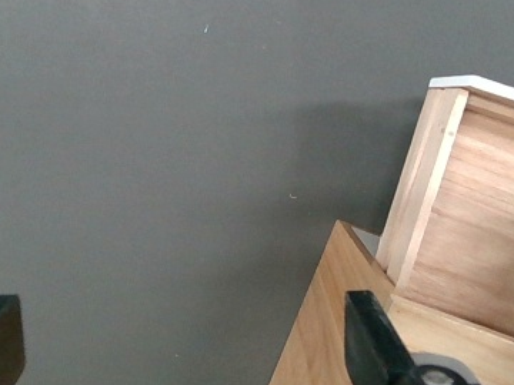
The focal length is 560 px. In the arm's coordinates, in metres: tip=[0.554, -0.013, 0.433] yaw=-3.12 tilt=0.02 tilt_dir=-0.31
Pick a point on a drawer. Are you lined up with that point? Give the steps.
Drawer: pixel (503, 216)
Spot straight below the gripper: (221, 144)
Error right in the picture ~ 0.257 m
Error up in the picture ~ -0.056 m
Picture right, in the arm's axes = (cos(yaw), sin(yaw)) = (cos(-3.12), sin(-3.12)) = (-1.000, -0.022)
Picture up, in the arm's axes = (-sin(yaw), cos(yaw)) = (0.022, -1.000)
Move = error right * picture right + error up * picture up = 0.257 * (-1.000, -0.022) + (-0.056) * (0.022, -1.000) = (-0.258, 0.050) m
New position = tip + move = (0.554, -0.013) + (-0.258, 0.050) = (0.296, 0.037) m
Distance to move = sqrt((-0.258)**2 + 0.050**2) = 0.263 m
Lined up (within 0.02 m)? 0.263 >= 0.02, so no
